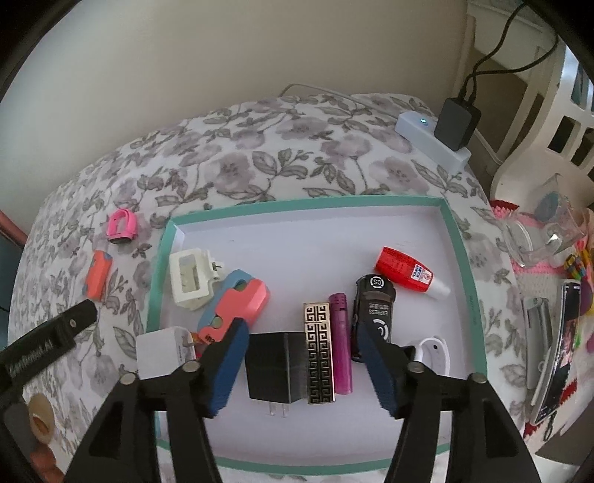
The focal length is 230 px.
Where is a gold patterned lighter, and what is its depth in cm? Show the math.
Location: (320, 376)
Edge pixels: (307, 353), (331, 352)
Apparent span = sqrt((331 - 307)**2 + (353 - 352)**2) = 24 px
Actual span ~ 1.8 cm
Depth = focal length * actual span / apparent span = 230 * 1.8 / 24 = 17.2 cm
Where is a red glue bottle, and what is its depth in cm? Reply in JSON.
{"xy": [397, 265], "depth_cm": 18.3}
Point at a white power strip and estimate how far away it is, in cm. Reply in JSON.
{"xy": [413, 125], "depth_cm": 25.5}
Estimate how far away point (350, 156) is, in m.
0.269
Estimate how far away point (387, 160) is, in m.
0.263
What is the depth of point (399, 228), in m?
0.219
